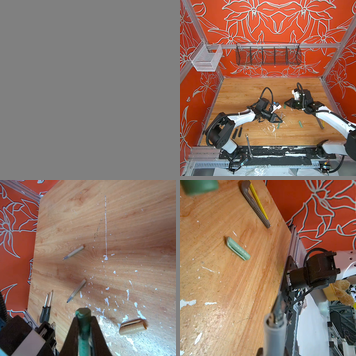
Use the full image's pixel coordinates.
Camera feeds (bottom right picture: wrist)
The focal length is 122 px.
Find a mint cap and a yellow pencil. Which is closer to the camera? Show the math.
Mint cap: at (238, 251), depth ≈ 25.0 cm
Yellow pencil: at (258, 201), depth ≈ 35.7 cm
Comparison: 25.0 < 35.7
Closer to the camera: mint cap
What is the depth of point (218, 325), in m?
0.192
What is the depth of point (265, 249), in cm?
34.7
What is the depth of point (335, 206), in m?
0.507
